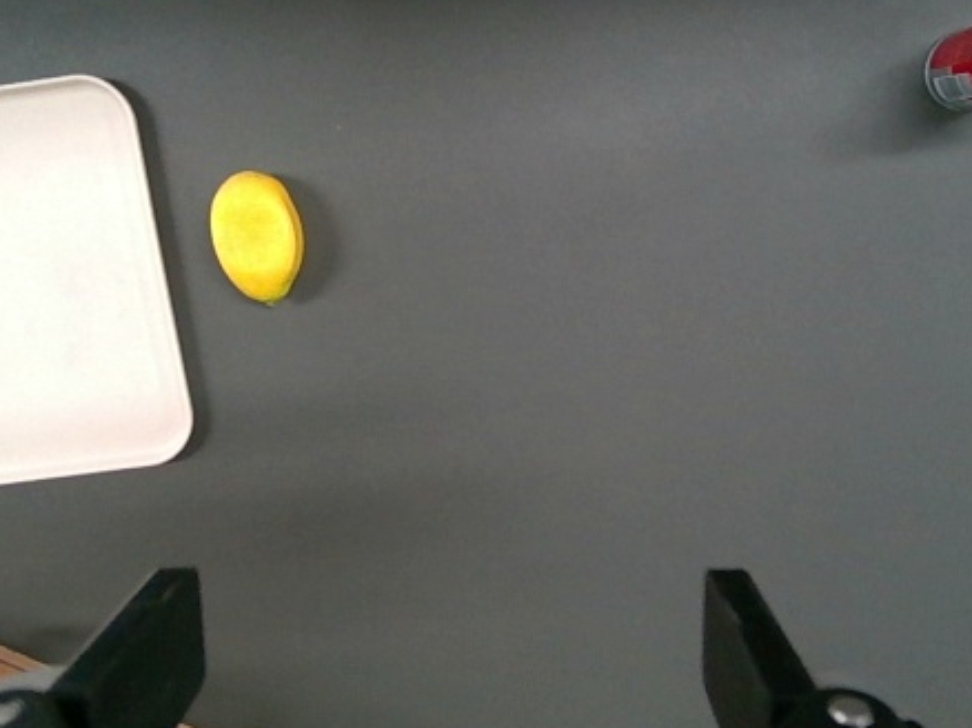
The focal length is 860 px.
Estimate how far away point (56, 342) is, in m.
0.592
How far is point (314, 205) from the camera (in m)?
0.583
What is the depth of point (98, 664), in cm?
11.2
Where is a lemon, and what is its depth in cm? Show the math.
Position in the image: (256, 234)
Edge pixels: (228, 178), (287, 295)
Size in pixels = √((287 − 228)² + (295 − 178)²) = 131 px
Real size ≈ 8.4 cm
Depth = focal length × real size ÷ size in pixels = 860 × 8.4 ÷ 131 = 55.1 cm
